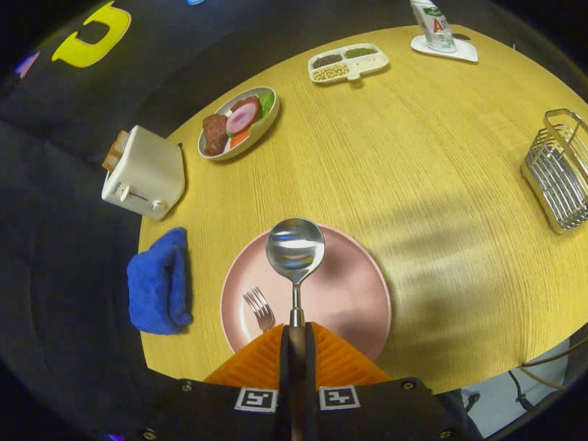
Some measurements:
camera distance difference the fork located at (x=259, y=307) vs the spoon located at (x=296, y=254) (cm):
8.4
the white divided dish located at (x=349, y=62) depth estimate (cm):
31.3
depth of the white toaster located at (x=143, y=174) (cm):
31.8
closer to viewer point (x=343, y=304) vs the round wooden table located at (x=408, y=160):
point (x=343, y=304)
